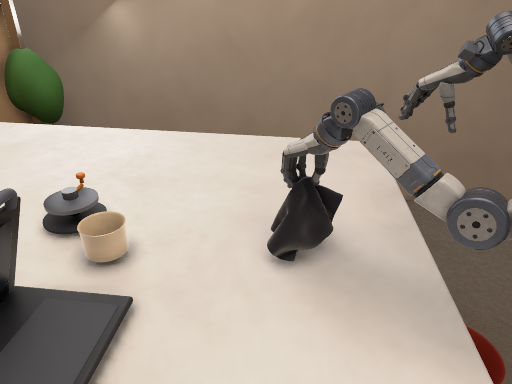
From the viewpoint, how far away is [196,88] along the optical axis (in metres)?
2.392

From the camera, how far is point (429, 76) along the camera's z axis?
81.7cm

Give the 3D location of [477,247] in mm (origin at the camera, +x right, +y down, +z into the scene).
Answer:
(323, 81, 552)

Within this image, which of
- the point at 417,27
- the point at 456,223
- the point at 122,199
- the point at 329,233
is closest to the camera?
the point at 456,223

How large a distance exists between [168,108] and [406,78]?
148.3 cm

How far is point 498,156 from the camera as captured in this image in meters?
2.387

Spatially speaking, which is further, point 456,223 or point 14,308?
point 14,308

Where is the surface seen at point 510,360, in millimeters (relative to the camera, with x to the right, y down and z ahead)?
(996, 659, 1481)

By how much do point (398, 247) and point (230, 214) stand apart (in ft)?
1.385

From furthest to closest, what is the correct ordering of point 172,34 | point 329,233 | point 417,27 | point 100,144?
point 172,34 → point 417,27 → point 100,144 → point 329,233

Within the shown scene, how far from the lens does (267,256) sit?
846mm

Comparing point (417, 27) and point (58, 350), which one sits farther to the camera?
point (417, 27)

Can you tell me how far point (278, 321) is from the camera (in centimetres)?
68.2

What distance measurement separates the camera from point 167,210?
1.013m

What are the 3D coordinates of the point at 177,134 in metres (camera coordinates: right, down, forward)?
(-0.317, -0.232, 1.531)

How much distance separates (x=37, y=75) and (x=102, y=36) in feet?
1.549

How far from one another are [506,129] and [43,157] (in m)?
2.481

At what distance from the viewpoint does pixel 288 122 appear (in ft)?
7.976

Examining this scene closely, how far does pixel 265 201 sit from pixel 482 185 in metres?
2.044

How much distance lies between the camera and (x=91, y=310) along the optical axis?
2.179 ft

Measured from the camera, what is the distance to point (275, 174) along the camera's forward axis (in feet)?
3.996

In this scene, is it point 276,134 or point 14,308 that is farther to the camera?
point 276,134

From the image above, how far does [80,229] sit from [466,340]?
2.526ft
